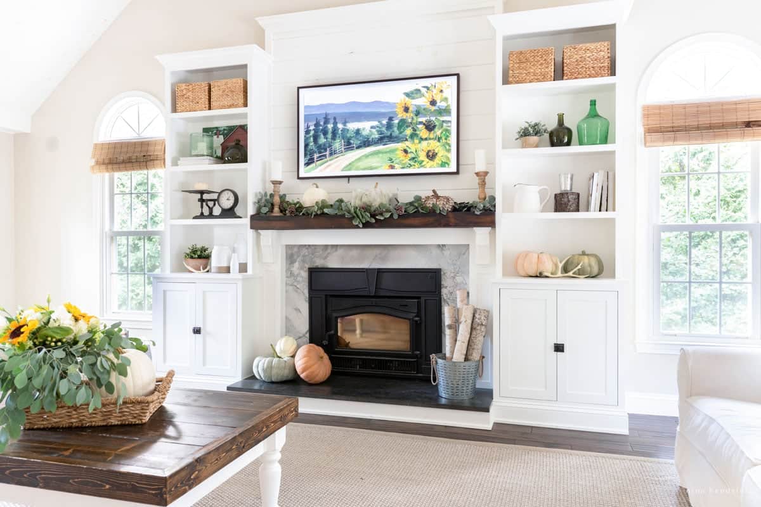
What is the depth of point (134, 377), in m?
1.960
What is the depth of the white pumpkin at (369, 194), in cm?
385.4
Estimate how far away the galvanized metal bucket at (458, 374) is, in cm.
352.7
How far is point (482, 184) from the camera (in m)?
3.705
